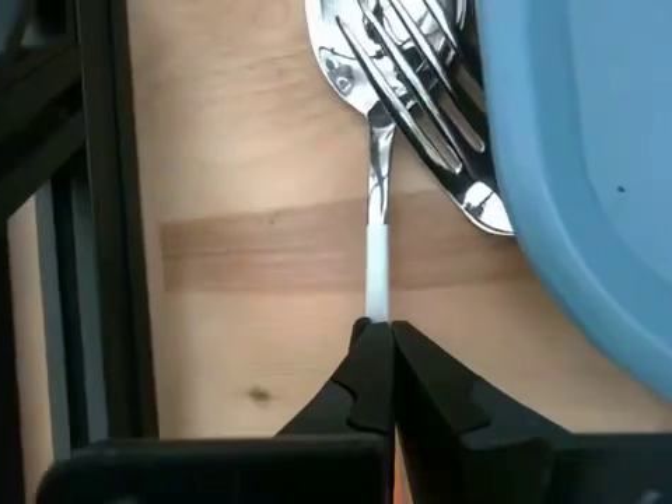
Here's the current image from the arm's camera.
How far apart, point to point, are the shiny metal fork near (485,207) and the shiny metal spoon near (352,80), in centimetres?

5.1

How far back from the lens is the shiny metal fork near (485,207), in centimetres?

11.6

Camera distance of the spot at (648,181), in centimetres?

10.7

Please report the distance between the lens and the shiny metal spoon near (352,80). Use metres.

0.126

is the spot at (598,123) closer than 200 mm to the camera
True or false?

True.

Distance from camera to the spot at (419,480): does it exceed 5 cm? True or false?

True.

